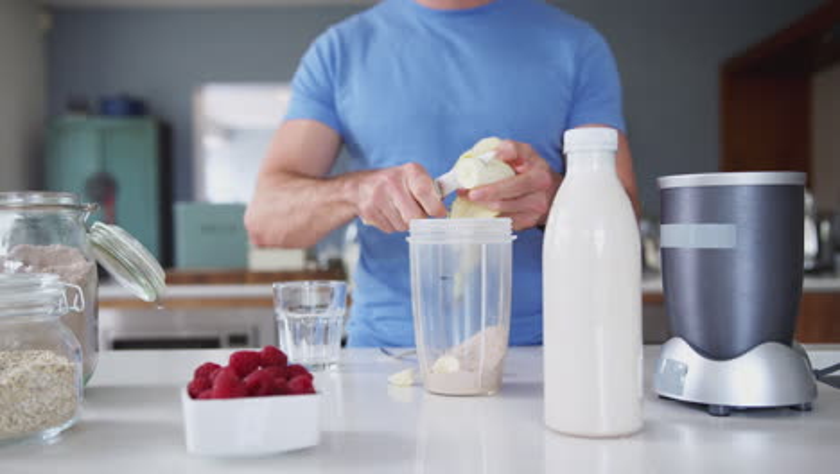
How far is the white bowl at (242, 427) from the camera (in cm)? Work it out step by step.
Opposite edges: (182, 423), (321, 426)
Physical size ≈ 11.1 cm
Size in the image = √((321 - 182)² + (426 - 423)²) = 139 px
Focal length ≈ 730 px
Distance from the camera = focal length · physical size / size in the image = 730 · 11.1 / 139 = 58.3 cm
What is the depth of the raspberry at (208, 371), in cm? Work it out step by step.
Opposite edges: (194, 369), (221, 367)
Physical size ≈ 2.4 cm
Size in the image = √((221 - 194)² + (369 - 367)²) = 27 px
Distance from the camera = focal length · physical size / size in the image = 730 · 2.4 / 27 = 64.9 cm
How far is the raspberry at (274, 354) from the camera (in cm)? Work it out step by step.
Opposite edges: (260, 357), (287, 358)
Physical size ≈ 2.6 cm
Size in the image = √((287 - 260)² + (358 - 357)²) = 27 px
Distance from the camera = focal length · physical size / size in the image = 730 · 2.6 / 27 = 70.3 cm
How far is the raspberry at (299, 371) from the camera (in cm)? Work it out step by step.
Opposite edges: (287, 375), (313, 376)
Physical size ≈ 2.4 cm
Size in the image = √((313 - 287)² + (376 - 375)²) = 26 px
Distance from the camera = focal length · physical size / size in the image = 730 · 2.4 / 26 = 67.4 cm
